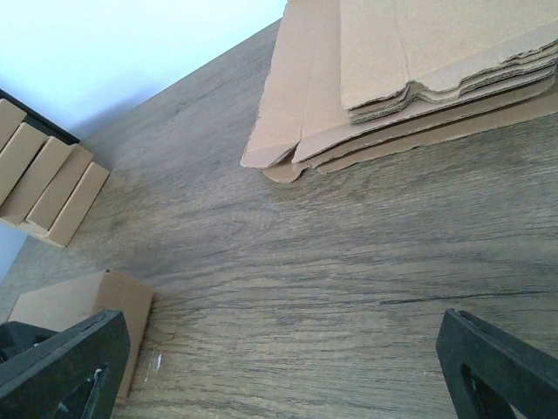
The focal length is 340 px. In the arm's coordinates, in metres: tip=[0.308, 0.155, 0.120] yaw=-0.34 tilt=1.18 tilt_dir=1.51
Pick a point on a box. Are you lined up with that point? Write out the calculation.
Box: pixel (55, 307)
Where the gripper would land, going straight down: (407, 391)
Error right in the picture ≈ -0.267 m
Error up in the picture ≈ 0.078 m
Picture right, in the arm's axes = (cos(yaw), sin(yaw)) = (cos(-0.34), sin(-0.34)) = (0.943, -0.333)
Picture up, in the arm's axes = (-sin(yaw), cos(yaw)) = (0.333, 0.943)
Move = error right * picture right + error up * picture up = -0.267 * (0.943, -0.333) + 0.078 * (0.333, 0.943) = (-0.226, 0.162) m
Goal = tip + move = (0.308, 0.155) + (-0.226, 0.162) = (0.082, 0.317) m
Length of the move = sqrt((-0.226)^2 + 0.162^2) = 0.278 m
Lined up (within 0.02 m)? 0.278 >= 0.02, so no
